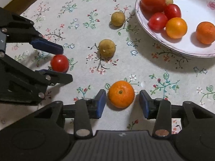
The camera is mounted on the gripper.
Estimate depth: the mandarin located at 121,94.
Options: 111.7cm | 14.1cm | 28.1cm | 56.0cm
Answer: 14.1cm
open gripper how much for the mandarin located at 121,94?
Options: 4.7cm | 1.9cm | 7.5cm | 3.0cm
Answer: 3.0cm
